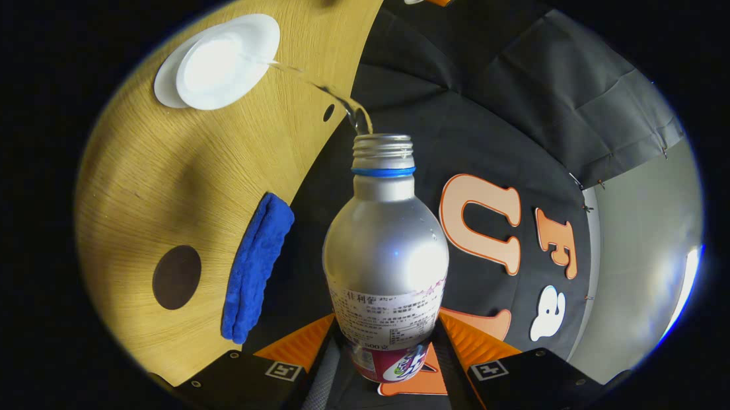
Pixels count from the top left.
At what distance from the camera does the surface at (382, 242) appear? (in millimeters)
74
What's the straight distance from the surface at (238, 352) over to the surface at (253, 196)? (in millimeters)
263
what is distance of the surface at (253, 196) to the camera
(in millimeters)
284
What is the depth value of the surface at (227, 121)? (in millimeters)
162
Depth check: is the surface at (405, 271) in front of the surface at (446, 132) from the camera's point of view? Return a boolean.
True
